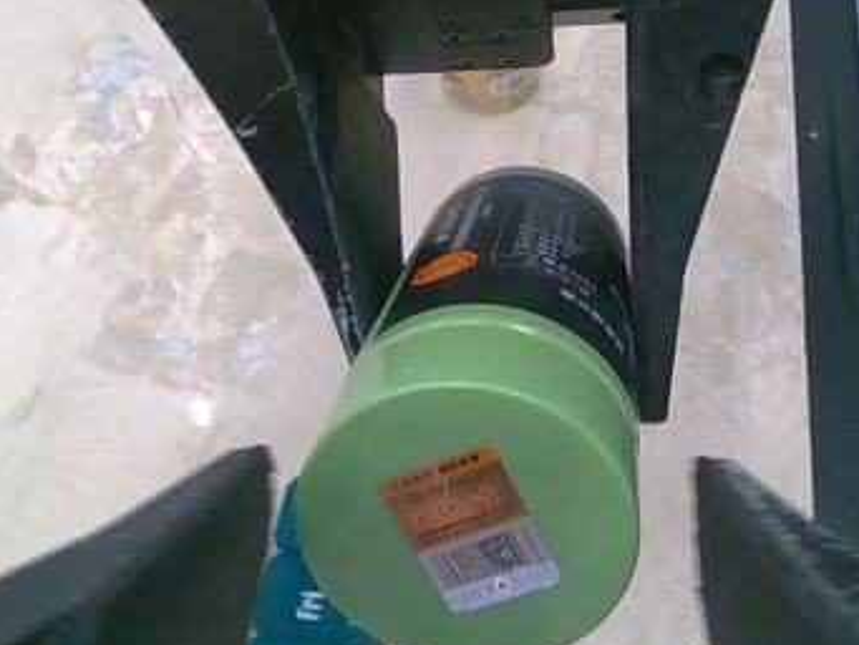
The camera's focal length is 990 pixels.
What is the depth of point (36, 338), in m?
0.412
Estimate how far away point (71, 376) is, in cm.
40.1
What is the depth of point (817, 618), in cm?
8.8
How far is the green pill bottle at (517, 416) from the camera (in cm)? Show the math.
Real span ≈ 4.6 cm
Endpoints: (331, 416), (636, 416)
Span in pixels = 636 - 331 = 305 px
Distance from the camera = focal length · real span / span in pixels = 990 · 4.6 / 305 = 14.9 cm
